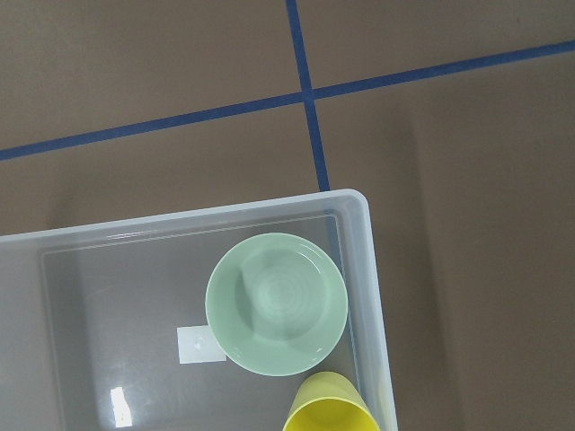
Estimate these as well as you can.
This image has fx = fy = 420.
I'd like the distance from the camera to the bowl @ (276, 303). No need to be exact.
39 cm

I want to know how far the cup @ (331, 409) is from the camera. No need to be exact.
37 cm

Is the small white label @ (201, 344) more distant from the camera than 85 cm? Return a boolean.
False

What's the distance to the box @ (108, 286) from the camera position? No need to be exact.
40 cm

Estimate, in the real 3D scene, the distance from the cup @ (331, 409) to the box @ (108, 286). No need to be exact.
24 cm

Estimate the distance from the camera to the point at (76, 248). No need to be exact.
40 cm

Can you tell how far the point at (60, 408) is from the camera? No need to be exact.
40 cm

